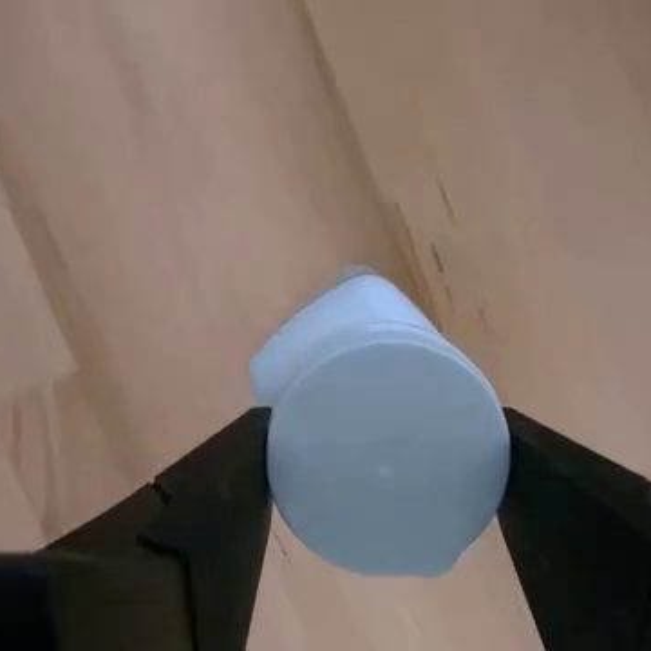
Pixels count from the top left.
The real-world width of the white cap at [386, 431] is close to 4.9 cm.
